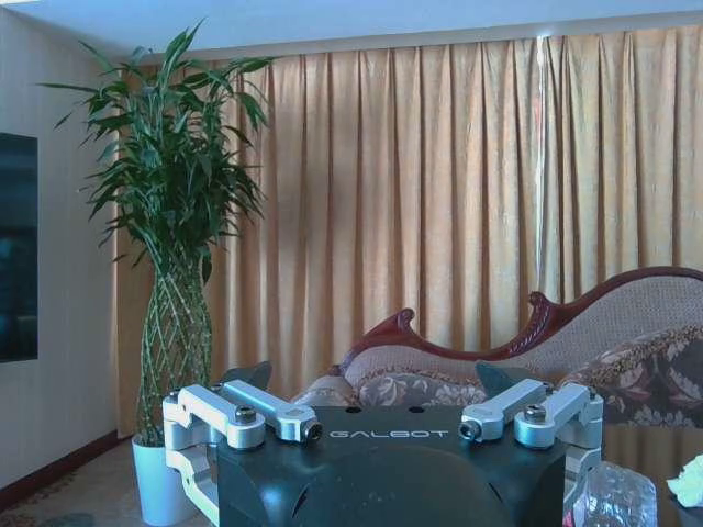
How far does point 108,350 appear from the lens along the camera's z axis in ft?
8.579

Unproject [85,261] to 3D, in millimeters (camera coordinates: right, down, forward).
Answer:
(-1514, -42, 2433)

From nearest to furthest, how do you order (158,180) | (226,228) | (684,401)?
(684,401) → (158,180) → (226,228)

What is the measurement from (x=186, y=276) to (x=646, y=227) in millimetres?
2367

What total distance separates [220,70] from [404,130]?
1.045 metres

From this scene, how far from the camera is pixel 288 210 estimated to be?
2559 mm

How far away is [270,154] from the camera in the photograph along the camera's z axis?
8.447 feet

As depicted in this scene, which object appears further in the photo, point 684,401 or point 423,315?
point 423,315

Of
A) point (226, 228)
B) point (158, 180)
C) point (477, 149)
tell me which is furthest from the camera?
point (477, 149)

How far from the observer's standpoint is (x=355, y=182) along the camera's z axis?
8.243ft

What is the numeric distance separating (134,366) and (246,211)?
1176 millimetres

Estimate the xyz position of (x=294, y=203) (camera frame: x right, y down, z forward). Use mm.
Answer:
(-341, -387, 2555)

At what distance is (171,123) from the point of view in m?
1.980

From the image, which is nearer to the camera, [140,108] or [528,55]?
[140,108]

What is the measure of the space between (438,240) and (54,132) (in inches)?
82.56

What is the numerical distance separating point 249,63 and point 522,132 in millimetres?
1473

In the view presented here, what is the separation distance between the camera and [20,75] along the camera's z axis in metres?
2.037

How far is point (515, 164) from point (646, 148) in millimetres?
698

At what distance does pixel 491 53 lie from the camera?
240.4cm

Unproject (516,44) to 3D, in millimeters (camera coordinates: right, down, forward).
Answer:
(907, -1245, 2376)

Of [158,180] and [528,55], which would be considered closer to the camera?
[158,180]

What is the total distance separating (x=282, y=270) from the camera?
2.563 m

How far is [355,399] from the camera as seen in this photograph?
64.34 inches
